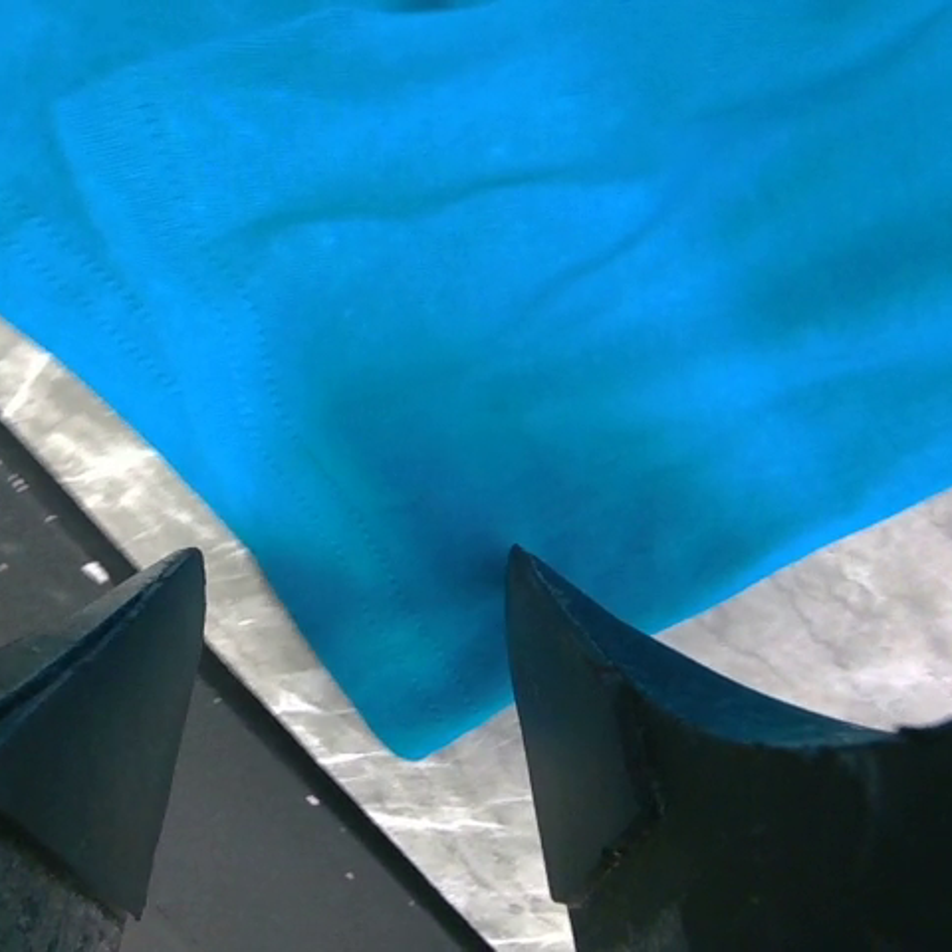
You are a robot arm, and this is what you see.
Moving straight along its axis, the tool tip reaches the level of the cloth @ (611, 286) after three centimetres.
The cloth lies to the gripper's right.
